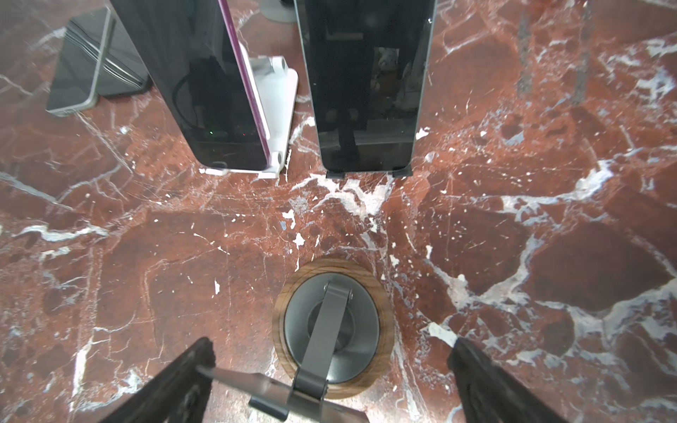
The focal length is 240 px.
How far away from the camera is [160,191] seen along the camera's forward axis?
25.0 centimetres

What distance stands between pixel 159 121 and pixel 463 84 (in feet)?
1.072

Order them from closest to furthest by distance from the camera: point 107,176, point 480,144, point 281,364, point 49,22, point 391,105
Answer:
point 391,105, point 281,364, point 480,144, point 107,176, point 49,22

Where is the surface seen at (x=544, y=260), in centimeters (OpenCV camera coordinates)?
(16.0, 3.3, 17.7)

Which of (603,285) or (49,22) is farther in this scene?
(49,22)

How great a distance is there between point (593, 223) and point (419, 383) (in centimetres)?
17.1

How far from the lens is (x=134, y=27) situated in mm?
146

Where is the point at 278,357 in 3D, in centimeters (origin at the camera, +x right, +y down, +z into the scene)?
(-3.9, 10.3, 18.2)

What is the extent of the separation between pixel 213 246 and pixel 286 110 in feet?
0.467

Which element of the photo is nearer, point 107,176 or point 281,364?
point 281,364

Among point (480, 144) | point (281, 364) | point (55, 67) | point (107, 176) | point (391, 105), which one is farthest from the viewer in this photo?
point (55, 67)

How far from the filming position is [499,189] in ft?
0.640

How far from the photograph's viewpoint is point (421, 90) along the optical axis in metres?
0.147

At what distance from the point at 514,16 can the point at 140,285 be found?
436 mm

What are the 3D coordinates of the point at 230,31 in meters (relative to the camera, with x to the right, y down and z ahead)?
(-0.059, -0.100, 0.140)

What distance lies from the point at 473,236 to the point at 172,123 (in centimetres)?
32.4

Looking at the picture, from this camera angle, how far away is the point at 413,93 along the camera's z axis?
148 mm

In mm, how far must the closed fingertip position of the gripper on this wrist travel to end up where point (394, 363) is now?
109

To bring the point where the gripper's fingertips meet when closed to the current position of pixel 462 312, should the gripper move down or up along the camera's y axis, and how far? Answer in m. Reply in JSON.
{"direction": "down", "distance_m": 0.019}

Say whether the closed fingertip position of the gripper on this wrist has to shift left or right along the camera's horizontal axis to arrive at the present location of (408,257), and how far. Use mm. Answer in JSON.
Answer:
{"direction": "right", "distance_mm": 65}

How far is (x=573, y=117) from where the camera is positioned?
0.655 feet

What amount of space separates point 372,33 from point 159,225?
245 mm

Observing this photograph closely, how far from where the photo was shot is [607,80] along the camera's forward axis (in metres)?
0.203

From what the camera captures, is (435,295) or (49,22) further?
(49,22)

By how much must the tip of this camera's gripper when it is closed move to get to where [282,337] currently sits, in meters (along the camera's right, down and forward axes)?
(-0.035, 0.038, 0.088)

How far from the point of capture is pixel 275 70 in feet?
0.780

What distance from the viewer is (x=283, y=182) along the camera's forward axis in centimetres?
22.9
